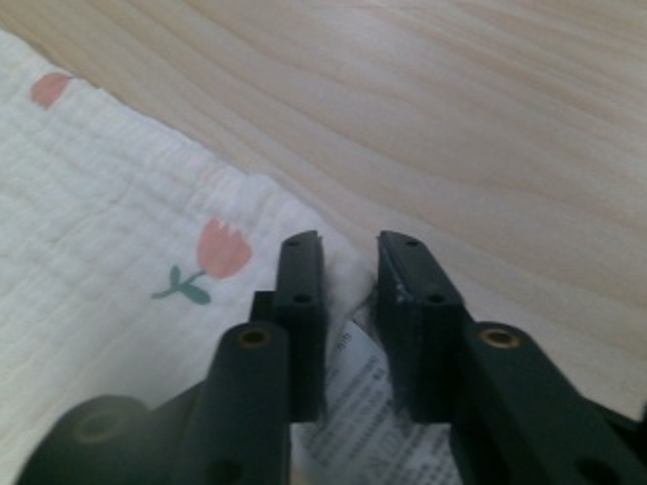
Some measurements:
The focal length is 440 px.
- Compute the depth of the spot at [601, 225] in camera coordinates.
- 11.5cm
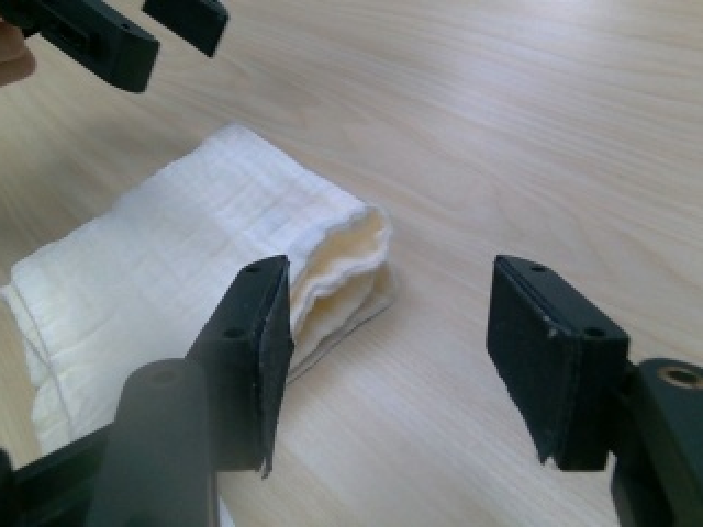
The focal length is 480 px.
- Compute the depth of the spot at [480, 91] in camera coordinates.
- 27.4cm
